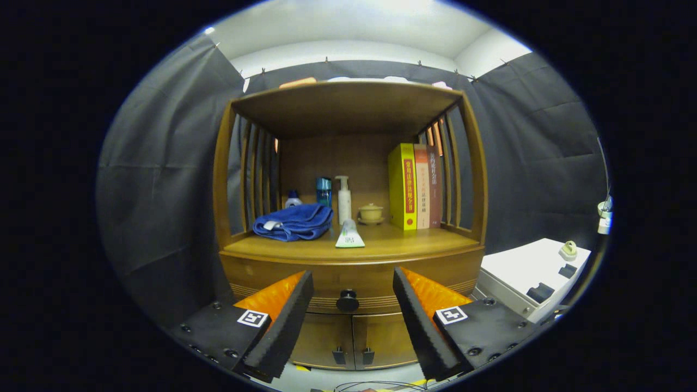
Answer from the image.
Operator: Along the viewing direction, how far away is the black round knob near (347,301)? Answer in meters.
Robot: 0.257 meters.
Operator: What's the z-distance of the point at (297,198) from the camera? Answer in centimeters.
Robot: 62.3 centimeters.
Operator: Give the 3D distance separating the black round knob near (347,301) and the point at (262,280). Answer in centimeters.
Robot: 17.6 centimeters.
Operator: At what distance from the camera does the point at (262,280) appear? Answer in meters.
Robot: 0.293 meters.
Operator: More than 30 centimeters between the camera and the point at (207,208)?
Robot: Yes.
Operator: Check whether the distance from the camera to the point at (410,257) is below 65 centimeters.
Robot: Yes.
